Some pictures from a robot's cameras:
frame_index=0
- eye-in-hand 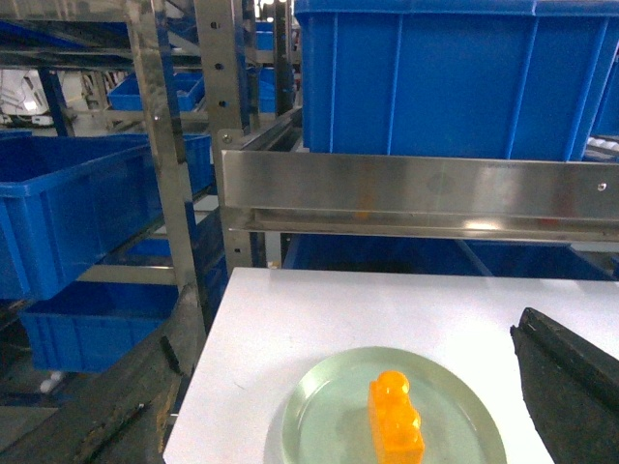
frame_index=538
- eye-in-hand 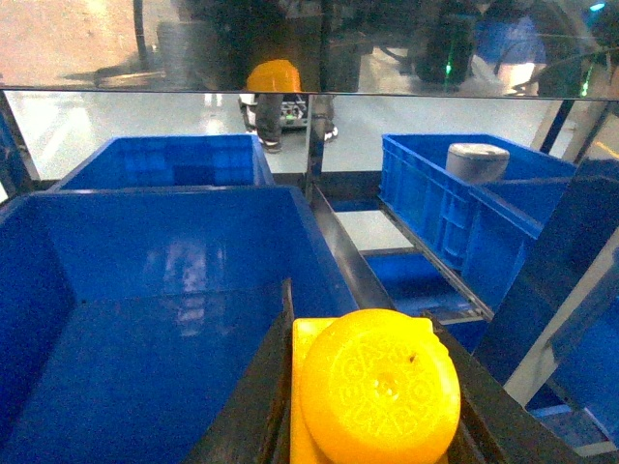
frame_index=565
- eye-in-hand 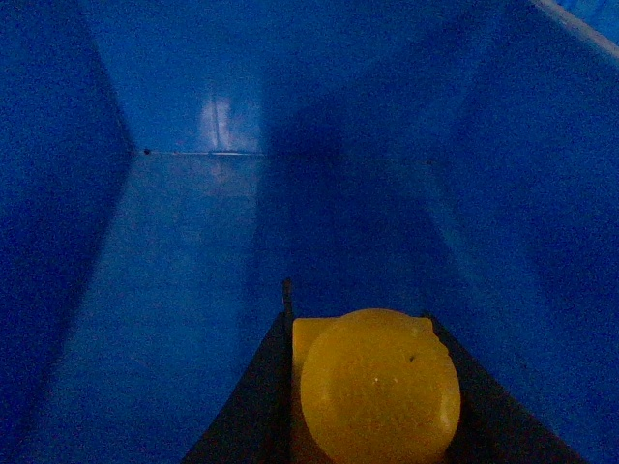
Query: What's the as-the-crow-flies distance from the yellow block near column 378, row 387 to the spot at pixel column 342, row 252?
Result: The distance is about 25.4 cm.
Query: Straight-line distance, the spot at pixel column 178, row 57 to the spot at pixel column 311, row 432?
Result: 32.9 cm or so.
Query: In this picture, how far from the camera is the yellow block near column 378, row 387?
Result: I'd estimate 6.6 cm.
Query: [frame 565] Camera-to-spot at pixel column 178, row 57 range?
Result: Looks like 31.6 cm.
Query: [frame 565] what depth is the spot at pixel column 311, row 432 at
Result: Its depth is about 6.5 cm.
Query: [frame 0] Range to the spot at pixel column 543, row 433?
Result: The depth is 9.0 cm.
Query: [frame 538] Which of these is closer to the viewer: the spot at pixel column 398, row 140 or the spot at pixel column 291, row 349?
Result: The spot at pixel column 291, row 349, it seems.
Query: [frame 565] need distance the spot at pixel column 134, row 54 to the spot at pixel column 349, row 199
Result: About 21.3 cm apart.
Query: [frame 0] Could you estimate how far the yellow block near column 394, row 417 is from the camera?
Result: Roughly 29.8 cm from the viewpoint.
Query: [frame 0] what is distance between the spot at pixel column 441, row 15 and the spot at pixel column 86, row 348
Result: About 100.7 cm, straight-line.
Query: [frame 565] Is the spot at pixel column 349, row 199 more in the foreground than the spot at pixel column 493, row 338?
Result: no
